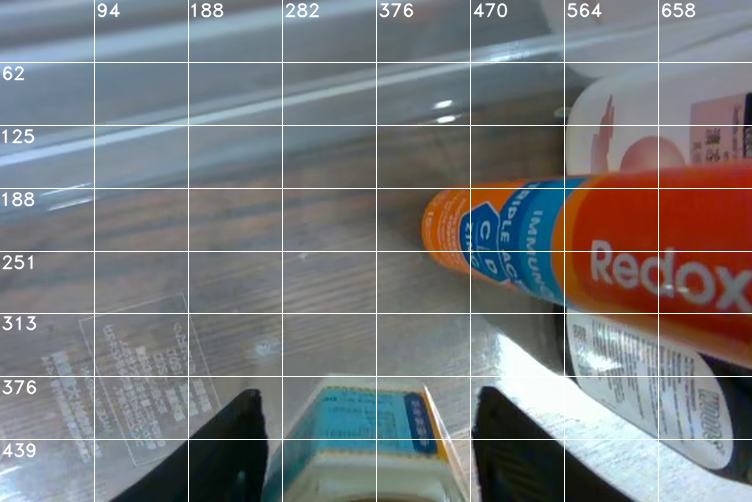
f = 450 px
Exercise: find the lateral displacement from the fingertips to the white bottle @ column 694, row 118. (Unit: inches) Right: 3.3 inches
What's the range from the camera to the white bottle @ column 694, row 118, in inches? About 4.6 inches
